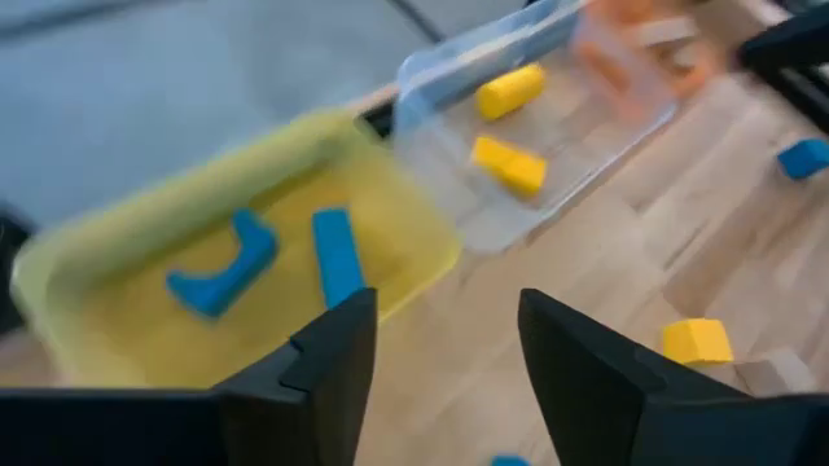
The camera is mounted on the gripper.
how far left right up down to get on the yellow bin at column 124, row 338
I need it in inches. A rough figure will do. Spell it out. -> Left seven inches and down three inches.
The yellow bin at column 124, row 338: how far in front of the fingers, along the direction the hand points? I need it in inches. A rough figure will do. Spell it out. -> Four inches.
